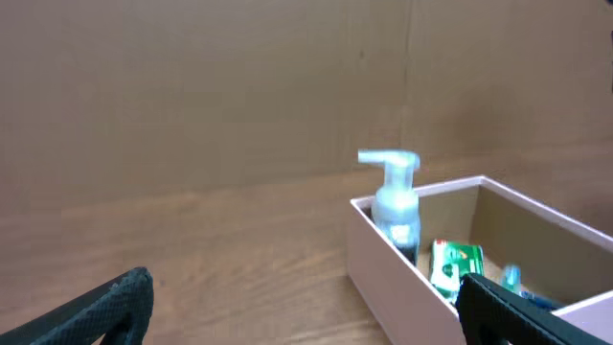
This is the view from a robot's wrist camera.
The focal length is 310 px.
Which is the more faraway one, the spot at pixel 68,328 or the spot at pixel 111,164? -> the spot at pixel 111,164
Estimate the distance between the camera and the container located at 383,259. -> about 28.5 cm
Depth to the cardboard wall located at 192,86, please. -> about 53.5 cm
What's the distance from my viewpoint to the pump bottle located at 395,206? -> about 29.1 cm
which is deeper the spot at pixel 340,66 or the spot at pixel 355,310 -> the spot at pixel 340,66
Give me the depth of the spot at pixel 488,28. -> about 62.8 cm
